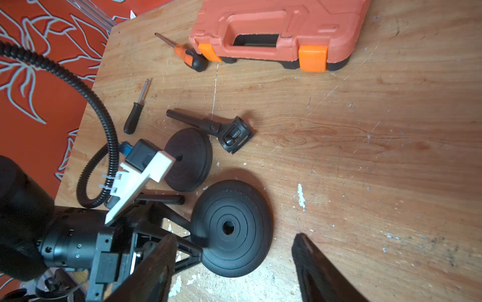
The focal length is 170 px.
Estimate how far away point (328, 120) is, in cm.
22.7
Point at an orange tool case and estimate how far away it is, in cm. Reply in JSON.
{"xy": [303, 34], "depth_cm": 20.6}
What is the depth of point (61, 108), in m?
0.576
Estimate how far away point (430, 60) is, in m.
0.192
